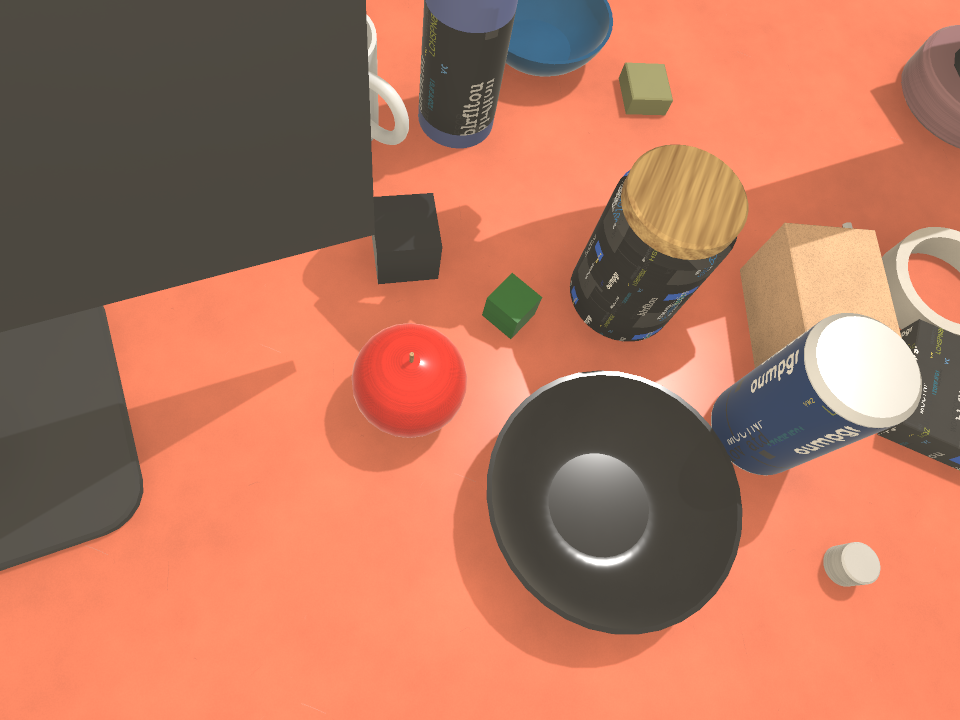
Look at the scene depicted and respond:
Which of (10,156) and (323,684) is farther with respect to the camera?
(323,684)

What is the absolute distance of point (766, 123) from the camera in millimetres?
578

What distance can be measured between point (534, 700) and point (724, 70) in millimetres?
533

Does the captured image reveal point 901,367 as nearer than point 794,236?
Yes

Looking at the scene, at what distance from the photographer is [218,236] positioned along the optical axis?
0.31 m

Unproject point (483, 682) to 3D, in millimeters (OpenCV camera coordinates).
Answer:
(2, 186, 386)

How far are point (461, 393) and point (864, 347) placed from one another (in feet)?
0.73

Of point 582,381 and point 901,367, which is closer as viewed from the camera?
point 901,367

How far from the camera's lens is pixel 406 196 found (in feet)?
1.49

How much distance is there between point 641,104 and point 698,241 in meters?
0.24

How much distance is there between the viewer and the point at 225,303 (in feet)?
1.49

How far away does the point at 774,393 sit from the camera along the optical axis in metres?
0.38

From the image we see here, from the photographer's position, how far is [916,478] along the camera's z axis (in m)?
0.47

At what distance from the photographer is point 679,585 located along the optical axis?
398 mm

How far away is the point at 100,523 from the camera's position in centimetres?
38.4

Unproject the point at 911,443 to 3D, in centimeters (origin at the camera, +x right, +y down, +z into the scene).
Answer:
(30.2, 5.8, 46.9)

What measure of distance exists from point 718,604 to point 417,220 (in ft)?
1.03
